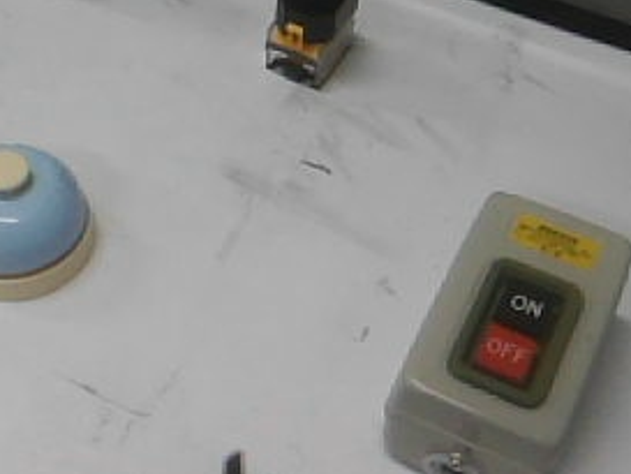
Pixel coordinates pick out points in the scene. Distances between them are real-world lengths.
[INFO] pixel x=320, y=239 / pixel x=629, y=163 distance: 14.0 centimetres
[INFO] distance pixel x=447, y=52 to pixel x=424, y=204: 9.1 centimetres
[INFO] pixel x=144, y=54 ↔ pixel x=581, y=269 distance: 22.7 centimetres
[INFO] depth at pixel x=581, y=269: 40.5 centimetres
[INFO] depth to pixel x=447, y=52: 53.7 centimetres
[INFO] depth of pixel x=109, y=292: 44.2 centimetres
